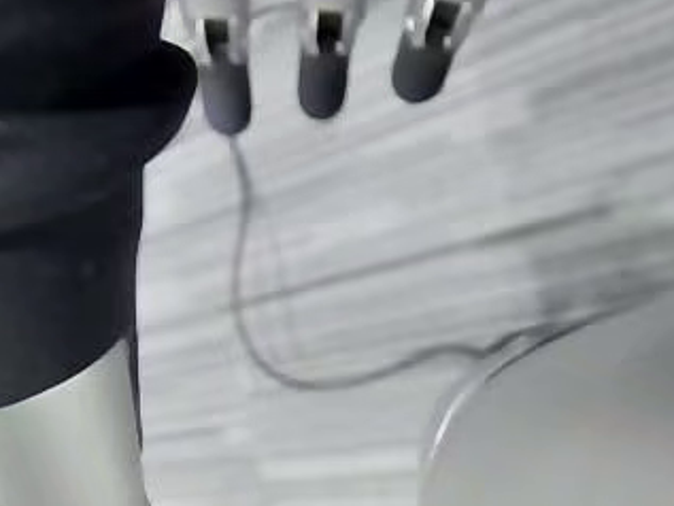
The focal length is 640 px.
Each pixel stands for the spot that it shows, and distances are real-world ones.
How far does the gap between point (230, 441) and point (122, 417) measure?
2.472ft

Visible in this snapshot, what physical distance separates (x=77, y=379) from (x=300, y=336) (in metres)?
0.66

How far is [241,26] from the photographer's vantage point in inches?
5.60

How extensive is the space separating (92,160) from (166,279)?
0.81 m

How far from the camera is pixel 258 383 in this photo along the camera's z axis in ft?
2.50

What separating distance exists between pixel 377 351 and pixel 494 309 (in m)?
0.14

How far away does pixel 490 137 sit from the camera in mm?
577

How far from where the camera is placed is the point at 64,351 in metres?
0.07

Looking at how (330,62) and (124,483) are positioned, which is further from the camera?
(330,62)

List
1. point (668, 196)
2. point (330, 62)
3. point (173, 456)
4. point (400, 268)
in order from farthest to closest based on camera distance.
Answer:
1. point (173, 456)
2. point (400, 268)
3. point (668, 196)
4. point (330, 62)

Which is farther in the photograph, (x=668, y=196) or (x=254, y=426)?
(x=254, y=426)

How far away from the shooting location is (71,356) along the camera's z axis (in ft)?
0.23

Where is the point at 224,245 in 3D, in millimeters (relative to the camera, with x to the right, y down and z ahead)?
(-137, -10, 774)

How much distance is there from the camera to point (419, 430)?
65.1 cm

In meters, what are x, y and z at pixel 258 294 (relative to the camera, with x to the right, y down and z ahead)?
(-0.092, 0.048, 0.750)

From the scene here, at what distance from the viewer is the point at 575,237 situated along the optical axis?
54.7 centimetres

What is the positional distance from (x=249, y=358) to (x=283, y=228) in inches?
6.55

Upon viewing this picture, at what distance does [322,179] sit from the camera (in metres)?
0.69

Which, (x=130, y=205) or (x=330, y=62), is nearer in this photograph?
(x=130, y=205)

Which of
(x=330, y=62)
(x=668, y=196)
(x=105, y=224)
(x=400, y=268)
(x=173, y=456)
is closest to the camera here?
(x=105, y=224)

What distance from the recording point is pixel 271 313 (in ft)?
2.44

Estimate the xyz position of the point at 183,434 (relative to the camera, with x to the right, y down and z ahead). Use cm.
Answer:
(-19.9, 23.5, 84.2)

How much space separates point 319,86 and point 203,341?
0.68 metres
